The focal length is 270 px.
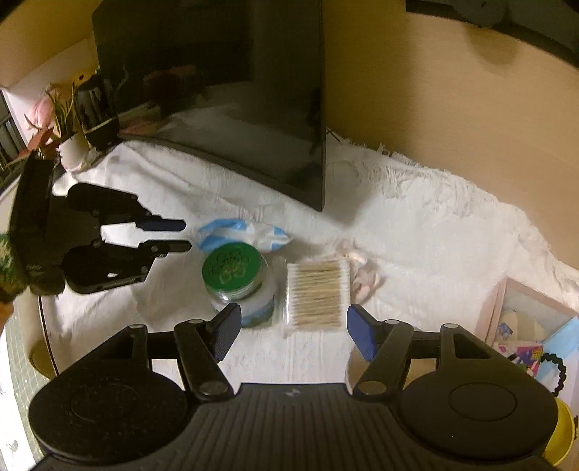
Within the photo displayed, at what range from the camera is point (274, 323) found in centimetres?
30.5

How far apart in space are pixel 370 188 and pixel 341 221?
58 mm

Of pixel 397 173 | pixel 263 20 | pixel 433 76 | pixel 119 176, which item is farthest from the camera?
pixel 119 176

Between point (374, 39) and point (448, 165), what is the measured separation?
183 mm

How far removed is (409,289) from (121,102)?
0.756 meters

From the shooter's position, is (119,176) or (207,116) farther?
(119,176)

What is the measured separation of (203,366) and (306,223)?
1.035 ft

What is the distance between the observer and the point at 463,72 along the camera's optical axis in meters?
0.194

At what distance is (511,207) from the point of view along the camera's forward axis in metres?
0.249

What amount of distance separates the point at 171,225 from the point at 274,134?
0.173 meters

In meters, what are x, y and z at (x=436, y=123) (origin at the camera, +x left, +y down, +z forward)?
(-0.177, -0.151, 0.262)

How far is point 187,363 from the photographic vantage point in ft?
0.215

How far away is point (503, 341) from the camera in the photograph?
20.5 cm

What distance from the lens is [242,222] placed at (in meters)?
0.315

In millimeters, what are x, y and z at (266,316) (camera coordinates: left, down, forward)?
(27, 76, 292)

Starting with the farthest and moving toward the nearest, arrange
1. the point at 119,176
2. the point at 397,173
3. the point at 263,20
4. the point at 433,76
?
the point at 119,176
the point at 397,173
the point at 433,76
the point at 263,20

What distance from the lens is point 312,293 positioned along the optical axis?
293 millimetres

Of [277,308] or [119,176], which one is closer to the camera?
[277,308]

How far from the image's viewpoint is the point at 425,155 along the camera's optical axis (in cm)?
30.0

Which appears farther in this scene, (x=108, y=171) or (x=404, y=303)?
(x=108, y=171)

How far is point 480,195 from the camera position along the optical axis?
0.868 ft

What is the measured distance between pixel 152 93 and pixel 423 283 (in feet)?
1.779

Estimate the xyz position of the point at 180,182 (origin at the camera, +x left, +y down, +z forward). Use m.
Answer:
(0.200, -0.120, 0.452)
